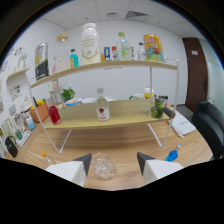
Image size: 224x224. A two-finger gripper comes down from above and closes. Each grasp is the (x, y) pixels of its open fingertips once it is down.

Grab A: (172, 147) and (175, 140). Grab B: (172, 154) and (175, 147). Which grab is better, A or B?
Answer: B

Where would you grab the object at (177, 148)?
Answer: [[175, 146], [175, 156]]

